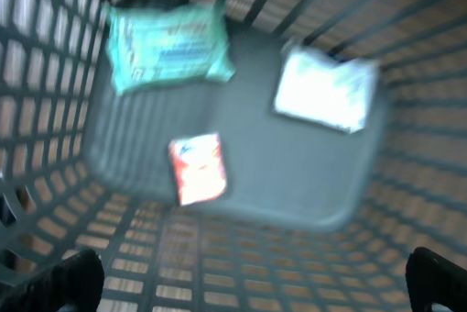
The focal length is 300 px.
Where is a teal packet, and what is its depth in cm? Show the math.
Pixel: (167, 45)
Edge pixels: (106, 51), (227, 37)
Apparent span = sqrt((227 - 106)**2 + (51 - 37)**2) = 122 px
Actual span ~ 12.5 cm
Depth = focal length * actual span / apparent span = 300 * 12.5 / 122 = 30.7 cm
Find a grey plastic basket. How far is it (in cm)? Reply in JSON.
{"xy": [285, 254], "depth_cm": 31.5}
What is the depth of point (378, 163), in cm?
39.1
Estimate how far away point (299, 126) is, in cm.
37.0
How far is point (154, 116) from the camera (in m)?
0.34
